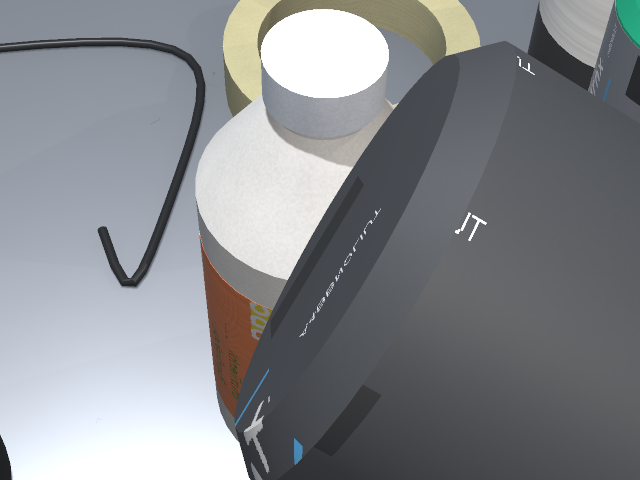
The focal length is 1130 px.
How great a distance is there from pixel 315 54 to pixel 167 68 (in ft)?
0.74

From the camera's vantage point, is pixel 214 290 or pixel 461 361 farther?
pixel 214 290

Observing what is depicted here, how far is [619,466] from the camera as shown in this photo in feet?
0.50

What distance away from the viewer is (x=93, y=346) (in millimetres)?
394

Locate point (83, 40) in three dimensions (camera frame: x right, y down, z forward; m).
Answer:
(-0.101, -0.085, 0.482)

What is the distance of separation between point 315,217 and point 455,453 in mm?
130

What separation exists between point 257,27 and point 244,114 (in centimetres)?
17.7

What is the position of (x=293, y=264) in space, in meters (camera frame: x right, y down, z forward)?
(-0.007, 0.006, 0.281)

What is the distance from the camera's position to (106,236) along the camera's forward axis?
0.42 m

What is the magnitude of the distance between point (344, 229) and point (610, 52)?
15.9cm

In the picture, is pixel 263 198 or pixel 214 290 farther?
pixel 214 290

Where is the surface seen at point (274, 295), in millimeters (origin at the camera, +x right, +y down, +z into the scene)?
(-12, 14, 289)

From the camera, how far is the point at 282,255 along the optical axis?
11.05 inches

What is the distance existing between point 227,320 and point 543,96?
0.558ft

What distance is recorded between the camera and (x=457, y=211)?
0.15 metres

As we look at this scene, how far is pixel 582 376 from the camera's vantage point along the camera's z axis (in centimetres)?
14.9

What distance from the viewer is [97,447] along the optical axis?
1.217 ft

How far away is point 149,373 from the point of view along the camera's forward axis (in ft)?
1.27

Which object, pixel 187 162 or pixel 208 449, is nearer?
pixel 208 449

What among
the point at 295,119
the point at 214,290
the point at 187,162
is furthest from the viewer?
the point at 187,162

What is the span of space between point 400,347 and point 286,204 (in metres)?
0.13

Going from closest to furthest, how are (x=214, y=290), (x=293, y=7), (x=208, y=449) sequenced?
1. (x=214, y=290)
2. (x=208, y=449)
3. (x=293, y=7)

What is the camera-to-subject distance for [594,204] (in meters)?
0.15
